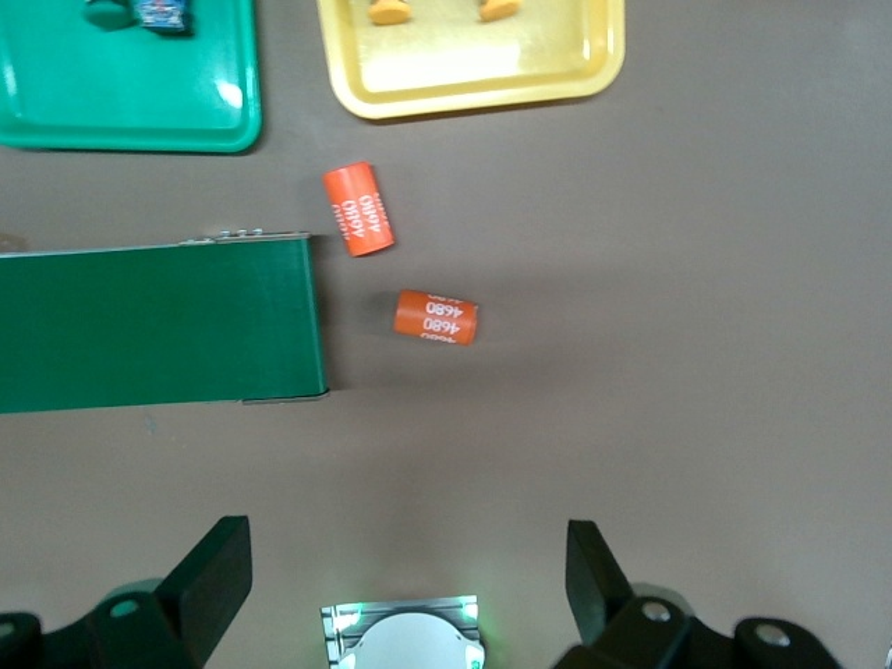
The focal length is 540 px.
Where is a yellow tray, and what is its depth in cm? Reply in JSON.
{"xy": [474, 75], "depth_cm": 50.8}
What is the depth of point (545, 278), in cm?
56.6
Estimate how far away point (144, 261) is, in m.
0.474
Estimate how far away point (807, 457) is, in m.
0.642
